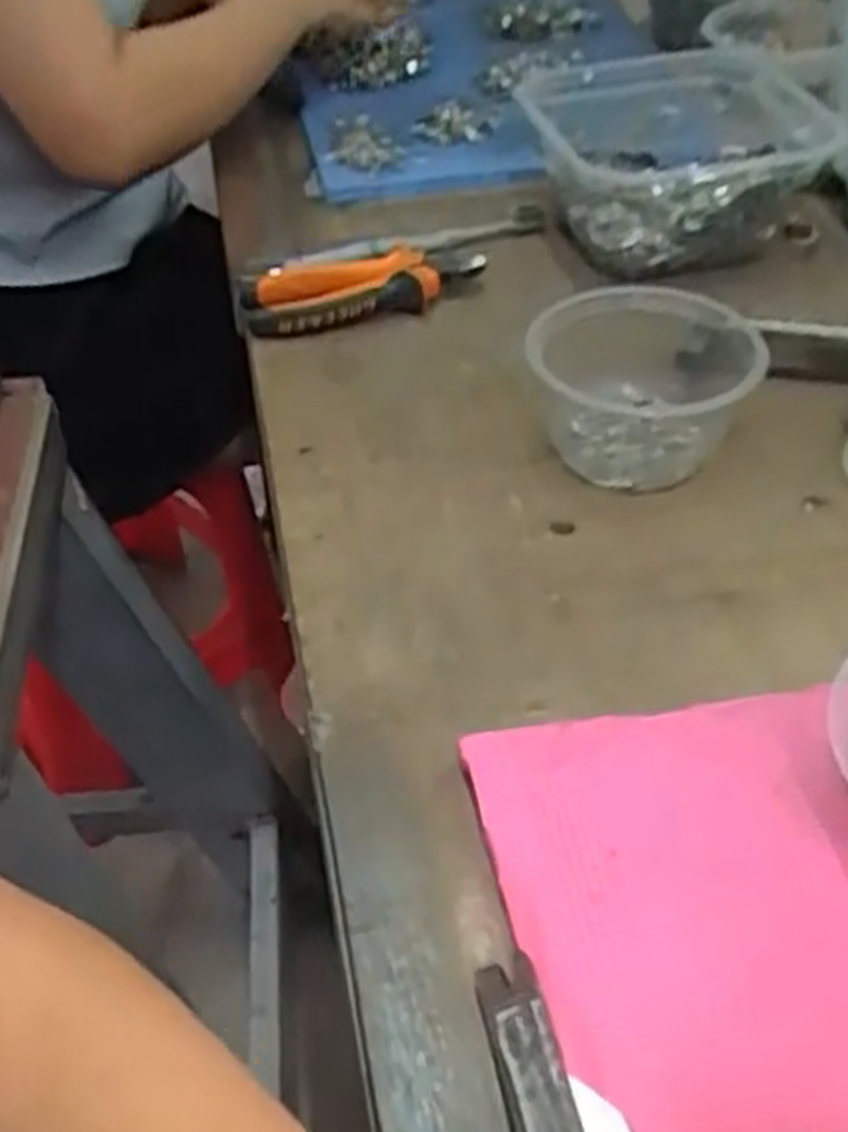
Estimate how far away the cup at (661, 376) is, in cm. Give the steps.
Edge pixels: (525, 361), (770, 361)
Actual size parallel to the image plane ≈ 12.9 cm
Apparent size = 770 - 525 = 245 px
Focal length ≈ 1160 px
Distance = focal length × actual size / apparent size = 1160 × 12.9 / 245 = 61.1 cm
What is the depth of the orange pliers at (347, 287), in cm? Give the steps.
Edge pixels: (241, 307), (484, 270)
Actual size parallel to the image plane ≈ 15.4 cm
Apparent size = √((484 - 241)² + (307 - 270)²) = 246 px
Distance = focal length × actual size / apparent size = 1160 × 15.4 / 246 = 72.6 cm
